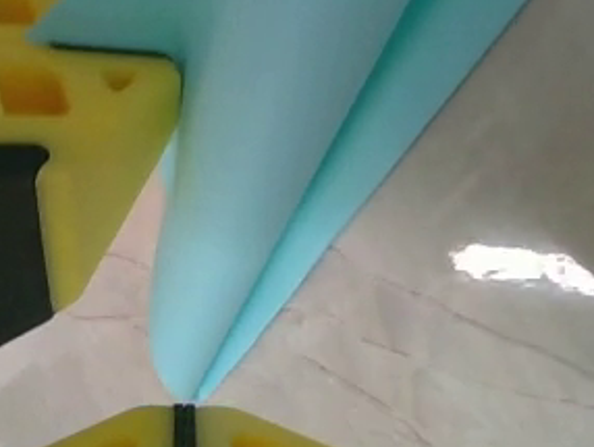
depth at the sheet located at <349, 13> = 4 in
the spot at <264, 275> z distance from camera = 5 in
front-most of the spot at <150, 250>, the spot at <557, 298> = the spot at <557, 298>
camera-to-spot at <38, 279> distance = 4 in
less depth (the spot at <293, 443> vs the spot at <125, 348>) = the spot at <293, 443>
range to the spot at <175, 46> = 5 in
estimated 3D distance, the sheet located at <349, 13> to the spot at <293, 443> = 2 in
